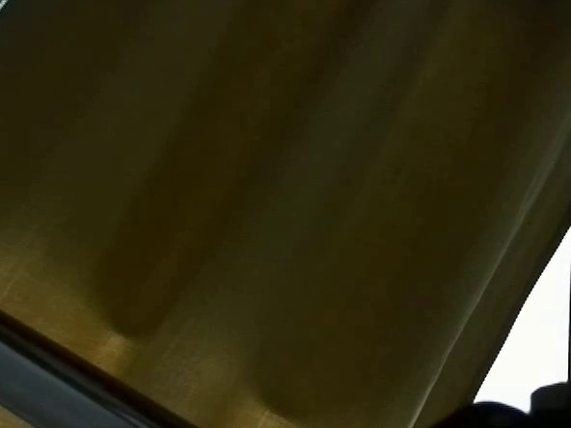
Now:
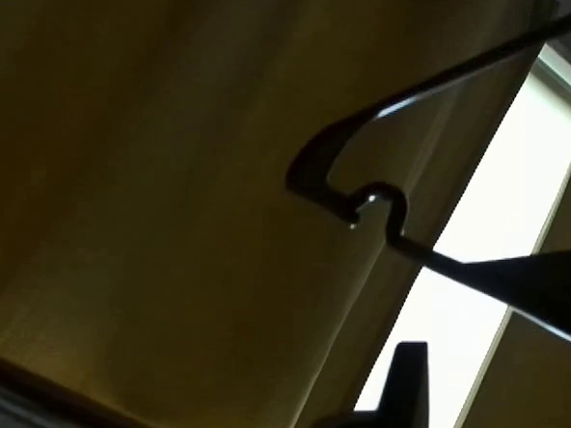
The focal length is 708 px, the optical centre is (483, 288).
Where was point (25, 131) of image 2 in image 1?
[197, 166]
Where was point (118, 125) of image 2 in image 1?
[270, 160]
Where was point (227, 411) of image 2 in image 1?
[353, 413]
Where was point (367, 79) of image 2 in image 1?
[488, 111]
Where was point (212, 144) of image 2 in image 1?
[348, 174]
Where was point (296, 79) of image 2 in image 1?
[424, 113]
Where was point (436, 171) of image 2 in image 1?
[550, 196]
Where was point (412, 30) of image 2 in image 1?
[531, 64]
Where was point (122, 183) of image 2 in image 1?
[273, 210]
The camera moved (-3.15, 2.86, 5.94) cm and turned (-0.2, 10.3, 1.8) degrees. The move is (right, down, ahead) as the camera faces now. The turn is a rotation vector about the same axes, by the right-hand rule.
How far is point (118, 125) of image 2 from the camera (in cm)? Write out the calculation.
Same point in image 1: (270, 160)
Lens distortion: small
Corrected for the turn = (270, 160) rotated by (0.2, -10.3, -1.8) degrees = (117, 157)
Parallax in y = 157 - 125 = 32 px
Pixels from centre = 157 - 288 = -131 px
Depth = (focal length * move down - pixels from centre * move ahead) / parallax = (708 * 2.86 - (-131) * 5.94) / 32 = (2024.88 - (-778.14)) / 32 = 2803.02 / 32 = 87.6 cm
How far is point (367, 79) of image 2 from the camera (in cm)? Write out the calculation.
Same point in image 1: (488, 111)
Lens distortion: small
Corrected for the turn = (488, 111) rotated by (0.2, -10.3, -1.8) degrees = (354, 108)
Parallax in y = 108 - 79 = 29 px
Pixels from centre = 108 - 288 = -180 px
Depth = (focal length * move down - pixels from centre * move ahead) / parallax = (708 * 2.86 - (-180) * 5.94) / 29 = (2024.88 - (-1069.2)) / 29 = 3094.08 / 29 = 106.7 cm
